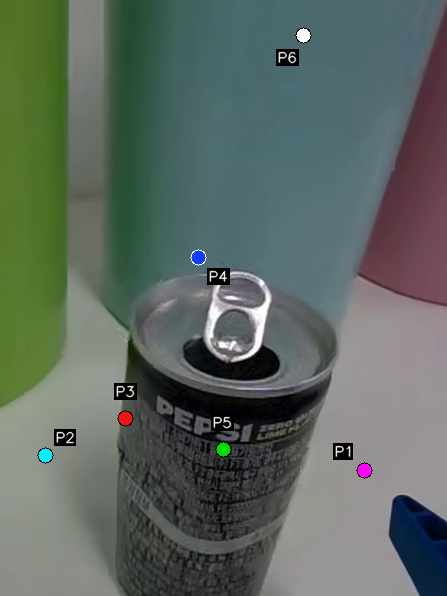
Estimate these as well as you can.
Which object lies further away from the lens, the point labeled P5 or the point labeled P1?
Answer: the point labeled P1
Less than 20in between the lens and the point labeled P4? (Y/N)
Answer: Y
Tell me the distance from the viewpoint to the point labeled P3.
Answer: about 5.9in
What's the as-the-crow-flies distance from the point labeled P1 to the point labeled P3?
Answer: about 5.6in
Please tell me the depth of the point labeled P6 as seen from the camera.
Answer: about 9.0in
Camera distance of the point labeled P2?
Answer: about 9.1in
